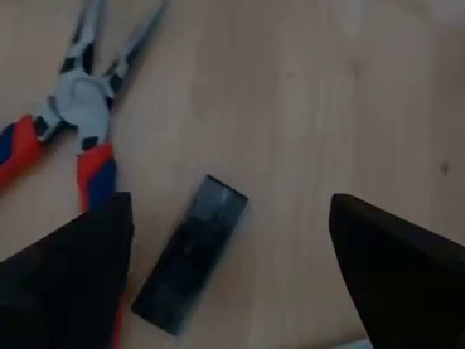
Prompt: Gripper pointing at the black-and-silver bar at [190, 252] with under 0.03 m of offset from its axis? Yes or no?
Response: no

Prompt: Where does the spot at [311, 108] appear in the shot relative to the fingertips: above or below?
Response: In the shot, the spot at [311, 108] is above the fingertips.

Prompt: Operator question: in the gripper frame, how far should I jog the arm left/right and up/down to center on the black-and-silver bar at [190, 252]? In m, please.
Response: You'd move 0.010 m to the left and 0.049 m down.

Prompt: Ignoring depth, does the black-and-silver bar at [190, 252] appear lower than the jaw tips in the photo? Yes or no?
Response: Yes.

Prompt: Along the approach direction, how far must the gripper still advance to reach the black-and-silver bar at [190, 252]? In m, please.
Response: 0.048 m from the fingertips.

